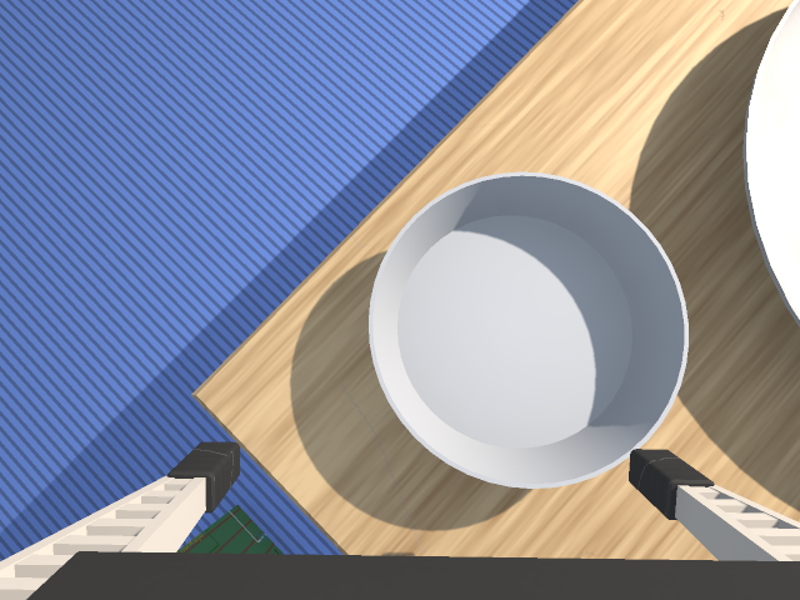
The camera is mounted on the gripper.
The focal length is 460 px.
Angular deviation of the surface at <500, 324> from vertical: 90 degrees
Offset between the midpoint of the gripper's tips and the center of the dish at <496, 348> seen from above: 4.4 cm
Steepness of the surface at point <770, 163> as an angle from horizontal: 29 degrees
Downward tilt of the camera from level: 82 degrees
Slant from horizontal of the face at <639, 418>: 70 degrees
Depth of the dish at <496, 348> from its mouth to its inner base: 1.8 cm
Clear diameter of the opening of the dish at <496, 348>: 9.1 cm
